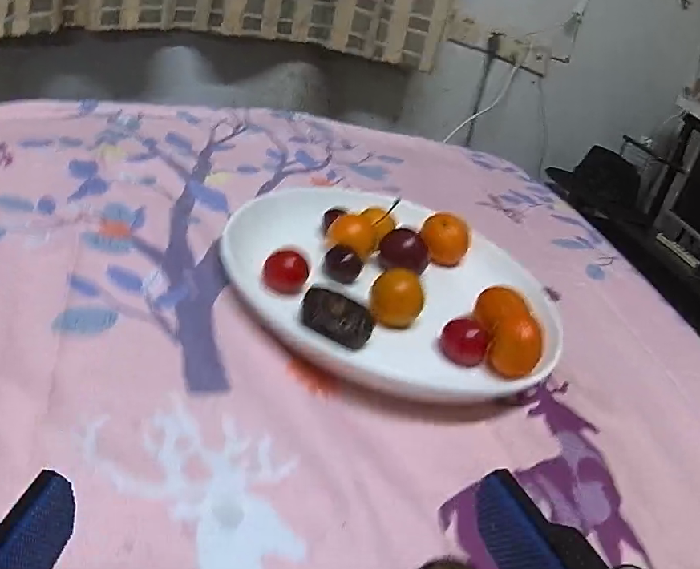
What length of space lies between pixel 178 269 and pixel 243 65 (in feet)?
2.72

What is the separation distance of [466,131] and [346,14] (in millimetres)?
513

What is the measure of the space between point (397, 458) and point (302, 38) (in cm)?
96.5

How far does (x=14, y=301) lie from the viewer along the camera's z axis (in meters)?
0.25

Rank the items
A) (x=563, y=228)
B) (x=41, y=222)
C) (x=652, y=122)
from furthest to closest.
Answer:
(x=652, y=122) > (x=563, y=228) > (x=41, y=222)

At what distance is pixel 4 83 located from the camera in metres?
0.81

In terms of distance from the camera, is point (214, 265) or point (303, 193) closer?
point (214, 265)

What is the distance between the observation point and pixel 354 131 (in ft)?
2.34

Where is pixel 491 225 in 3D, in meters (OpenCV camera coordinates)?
(0.167, -0.071, 0.564)

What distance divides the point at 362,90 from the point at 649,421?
3.267 ft

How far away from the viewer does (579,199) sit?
4.221 feet

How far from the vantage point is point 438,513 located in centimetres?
22.1

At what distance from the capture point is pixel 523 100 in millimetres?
1278

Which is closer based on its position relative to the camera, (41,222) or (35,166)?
(41,222)

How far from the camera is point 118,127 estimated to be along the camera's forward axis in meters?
0.51

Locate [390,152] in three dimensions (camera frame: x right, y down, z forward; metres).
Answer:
(0.060, -0.187, 0.686)

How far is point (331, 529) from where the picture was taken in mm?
200

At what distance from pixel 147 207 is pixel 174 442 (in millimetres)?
239

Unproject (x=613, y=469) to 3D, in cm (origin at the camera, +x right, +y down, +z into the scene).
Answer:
(18.0, 11.5, 28.0)

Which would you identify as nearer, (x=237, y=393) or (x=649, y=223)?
(x=237, y=393)

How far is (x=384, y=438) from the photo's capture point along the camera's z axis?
0.831 ft

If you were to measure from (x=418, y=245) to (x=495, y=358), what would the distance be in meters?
0.12

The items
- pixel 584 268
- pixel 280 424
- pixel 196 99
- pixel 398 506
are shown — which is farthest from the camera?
pixel 196 99
